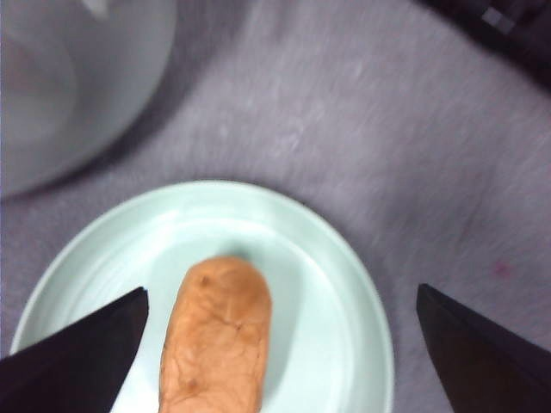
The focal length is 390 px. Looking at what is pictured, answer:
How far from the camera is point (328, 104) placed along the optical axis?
0.918 ft

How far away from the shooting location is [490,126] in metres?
0.28

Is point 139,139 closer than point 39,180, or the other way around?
point 39,180

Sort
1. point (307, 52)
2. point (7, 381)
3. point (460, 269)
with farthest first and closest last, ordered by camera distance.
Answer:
point (307, 52) → point (460, 269) → point (7, 381)

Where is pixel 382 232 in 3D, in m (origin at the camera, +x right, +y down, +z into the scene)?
(0.065, 0.018, 0.253)

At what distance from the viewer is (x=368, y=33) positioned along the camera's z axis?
298 mm

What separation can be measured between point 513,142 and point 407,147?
0.07 m

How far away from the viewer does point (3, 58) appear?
0.15m

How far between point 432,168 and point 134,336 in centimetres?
22.4

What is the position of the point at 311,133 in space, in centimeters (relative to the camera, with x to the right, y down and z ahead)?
(2.0, -5.0, 27.3)

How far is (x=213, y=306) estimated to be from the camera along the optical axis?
0.608 feet

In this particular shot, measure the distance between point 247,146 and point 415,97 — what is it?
0.13 m

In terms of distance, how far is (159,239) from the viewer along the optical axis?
23.9 centimetres

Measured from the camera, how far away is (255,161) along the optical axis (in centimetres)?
26.6

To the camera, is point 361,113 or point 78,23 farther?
point 361,113

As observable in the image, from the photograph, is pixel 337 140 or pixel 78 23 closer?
pixel 78 23

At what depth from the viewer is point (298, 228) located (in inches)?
9.22

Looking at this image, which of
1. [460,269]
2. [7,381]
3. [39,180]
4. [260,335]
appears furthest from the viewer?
[460,269]

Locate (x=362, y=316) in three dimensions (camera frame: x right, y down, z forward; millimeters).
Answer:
(45, 63, 222)

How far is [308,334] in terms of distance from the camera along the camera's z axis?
230 mm

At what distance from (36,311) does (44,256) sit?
0.148 ft

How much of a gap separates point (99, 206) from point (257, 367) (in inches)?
5.91

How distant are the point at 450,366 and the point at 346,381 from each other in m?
0.14
